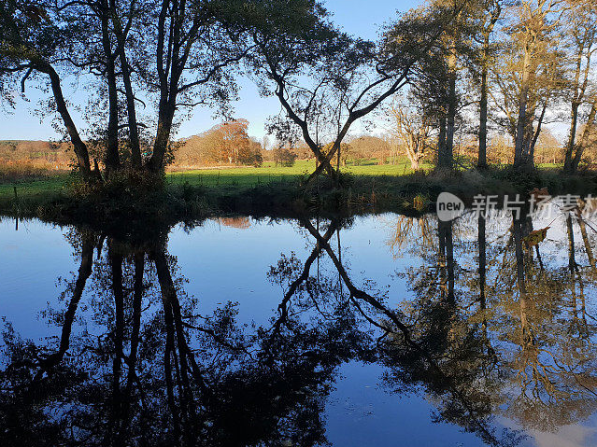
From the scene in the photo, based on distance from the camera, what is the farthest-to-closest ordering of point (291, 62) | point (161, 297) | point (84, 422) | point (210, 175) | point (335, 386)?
point (210, 175) → point (291, 62) → point (161, 297) → point (335, 386) → point (84, 422)

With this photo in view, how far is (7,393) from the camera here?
3699 millimetres

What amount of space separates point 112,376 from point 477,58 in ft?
64.6

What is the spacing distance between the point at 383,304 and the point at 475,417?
2.81m

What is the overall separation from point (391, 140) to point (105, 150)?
40070 mm

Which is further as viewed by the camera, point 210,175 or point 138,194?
point 210,175

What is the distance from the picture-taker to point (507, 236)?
12019 mm

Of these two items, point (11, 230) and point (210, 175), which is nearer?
point (11, 230)

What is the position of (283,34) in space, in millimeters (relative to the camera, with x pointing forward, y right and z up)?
(16297, -584, 7241)

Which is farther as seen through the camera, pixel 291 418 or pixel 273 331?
pixel 273 331

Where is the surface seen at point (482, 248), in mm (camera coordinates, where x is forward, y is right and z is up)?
(10290, 4215, -570)

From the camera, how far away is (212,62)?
16675mm

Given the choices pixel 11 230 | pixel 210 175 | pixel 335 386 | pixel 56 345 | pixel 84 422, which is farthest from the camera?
pixel 210 175

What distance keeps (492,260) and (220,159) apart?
4766 centimetres

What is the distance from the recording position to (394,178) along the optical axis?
22112 millimetres

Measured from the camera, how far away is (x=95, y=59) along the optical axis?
582 inches

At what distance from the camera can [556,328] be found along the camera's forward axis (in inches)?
213

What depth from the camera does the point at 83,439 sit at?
121 inches

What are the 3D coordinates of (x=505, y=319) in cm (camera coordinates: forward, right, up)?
(569, 260, -121)

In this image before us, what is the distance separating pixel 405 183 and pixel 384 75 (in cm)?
524

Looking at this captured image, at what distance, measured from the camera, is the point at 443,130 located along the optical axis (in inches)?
908

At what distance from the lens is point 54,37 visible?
12.1 metres

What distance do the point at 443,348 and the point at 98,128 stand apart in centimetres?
1452
